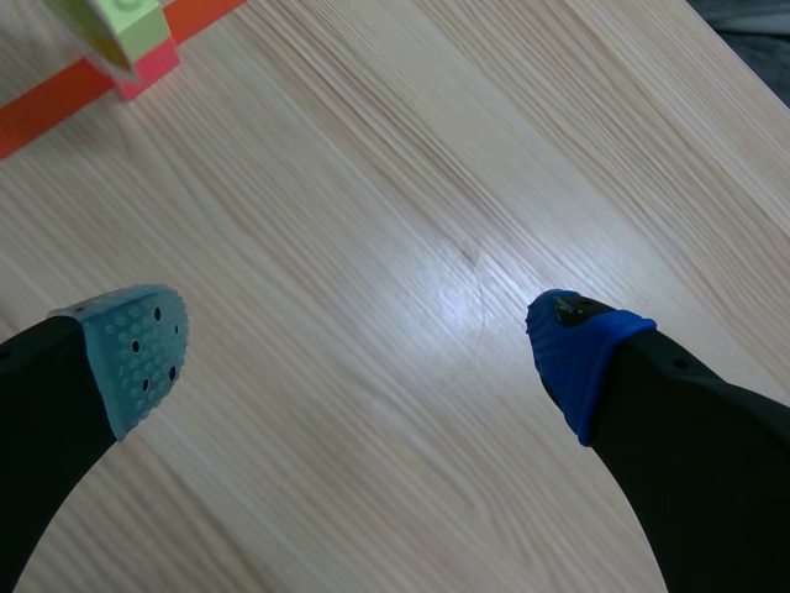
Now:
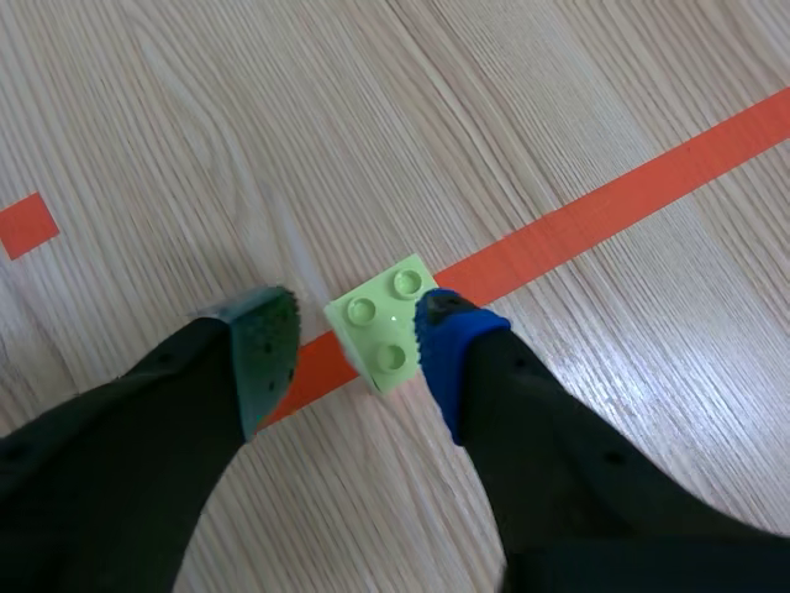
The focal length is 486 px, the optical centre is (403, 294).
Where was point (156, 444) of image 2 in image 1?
on the gripper
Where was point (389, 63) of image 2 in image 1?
out of view
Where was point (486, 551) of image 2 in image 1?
[244, 188]
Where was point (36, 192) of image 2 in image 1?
out of view
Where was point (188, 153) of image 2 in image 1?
out of view
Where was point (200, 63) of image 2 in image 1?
out of view
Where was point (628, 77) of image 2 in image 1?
out of view
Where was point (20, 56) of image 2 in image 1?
out of view
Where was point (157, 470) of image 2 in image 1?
on the gripper
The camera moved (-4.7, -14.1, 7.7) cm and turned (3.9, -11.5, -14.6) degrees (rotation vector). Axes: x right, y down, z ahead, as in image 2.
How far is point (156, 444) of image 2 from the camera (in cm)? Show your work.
In image 1: it moves with the camera, so can't triangulate
Depth by eye ~ 7.5 cm
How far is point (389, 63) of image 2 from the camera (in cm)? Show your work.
In image 1: out of view, so can't triangulate
Depth by eye ~ 21.6 cm
